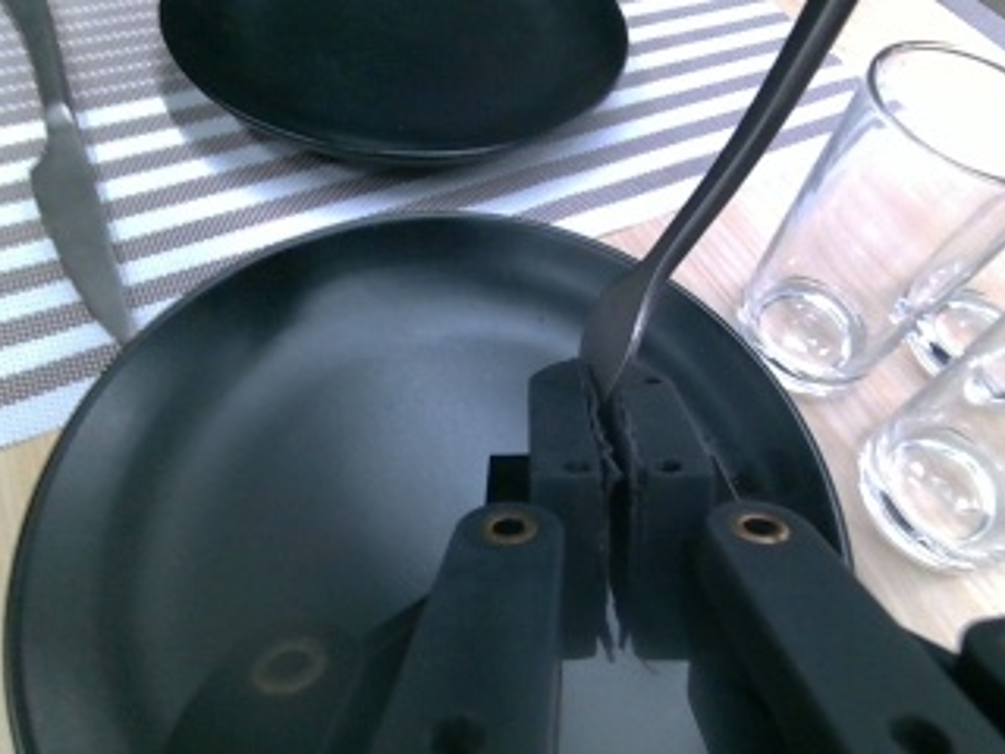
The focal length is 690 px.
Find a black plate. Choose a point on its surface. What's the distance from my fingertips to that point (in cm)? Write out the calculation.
Where the fingertips would meet: pixel (589, 415), depth ≈ 11.2 cm
Black plate: pixel (412, 83), depth ≈ 31.5 cm
Ahead = object depth − fingertip depth = 31.5 − 11.2 = 20.3 cm
Right of the fingertips ≈ -6.6 cm
Down from the fingertips ≈ -14.2 cm
Distance = √(ahead² + right² + down²) = √(20.3² + (-6.6)² + (-14.2)²) = 25.6 cm
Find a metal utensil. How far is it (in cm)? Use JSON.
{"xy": [64, 177], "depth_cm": 26.4}
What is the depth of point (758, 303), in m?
0.25
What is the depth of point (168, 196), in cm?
26.8
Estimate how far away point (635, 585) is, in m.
0.08
